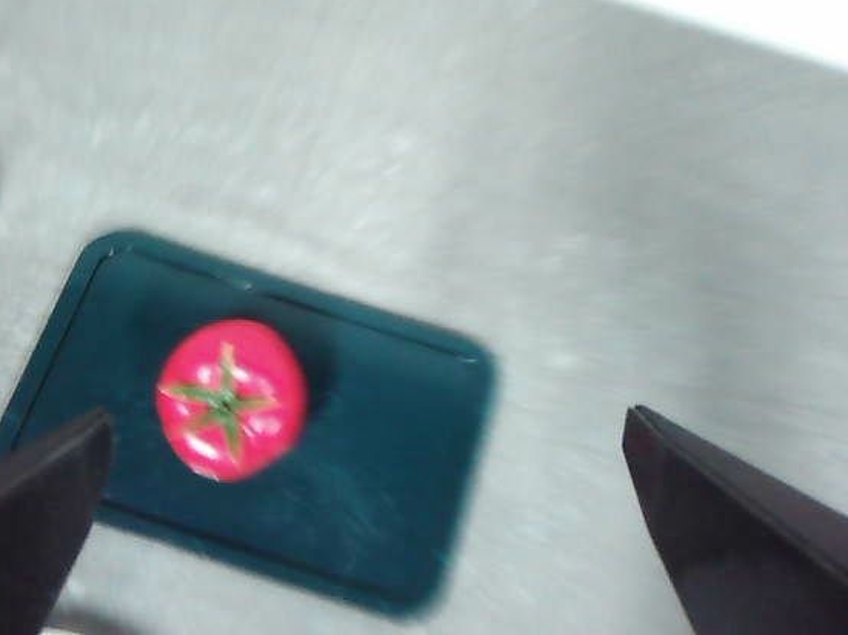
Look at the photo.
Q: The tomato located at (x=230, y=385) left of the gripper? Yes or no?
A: Yes.
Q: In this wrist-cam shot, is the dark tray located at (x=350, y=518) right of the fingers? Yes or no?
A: No.
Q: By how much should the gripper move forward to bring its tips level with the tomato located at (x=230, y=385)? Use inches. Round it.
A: 8 in.
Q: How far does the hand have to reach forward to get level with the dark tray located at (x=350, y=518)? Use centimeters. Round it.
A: 21 cm.
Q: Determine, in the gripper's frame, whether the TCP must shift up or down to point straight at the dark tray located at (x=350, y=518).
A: Down.
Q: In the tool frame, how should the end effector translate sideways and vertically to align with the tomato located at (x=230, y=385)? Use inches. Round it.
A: Left 3 in, down 4 in.
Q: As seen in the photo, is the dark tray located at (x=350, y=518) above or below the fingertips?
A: Below.
